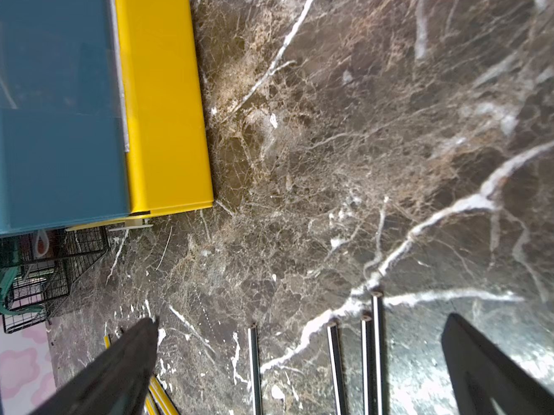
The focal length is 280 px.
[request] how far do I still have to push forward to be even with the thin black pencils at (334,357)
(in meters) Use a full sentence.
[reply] Only counting the approach direction, the thin black pencils at (334,357) is forward of the fingertip plane by 0.060 meters.
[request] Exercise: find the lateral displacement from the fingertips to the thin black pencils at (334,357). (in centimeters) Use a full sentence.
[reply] The lateral move that lines the hand up with the thin black pencils at (334,357) is 2.7 centimeters to the right.
